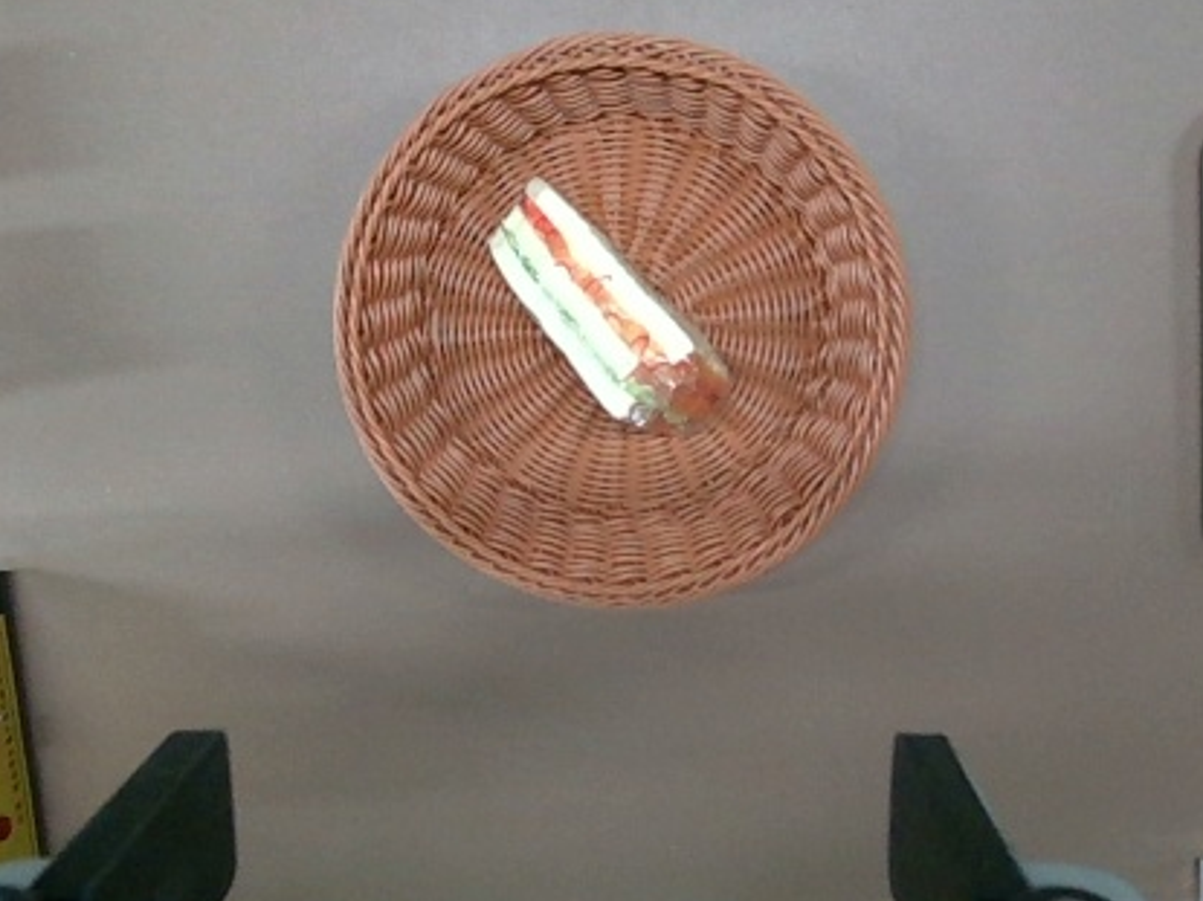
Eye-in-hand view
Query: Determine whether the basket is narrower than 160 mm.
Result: No
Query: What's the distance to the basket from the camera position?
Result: Around 613 mm
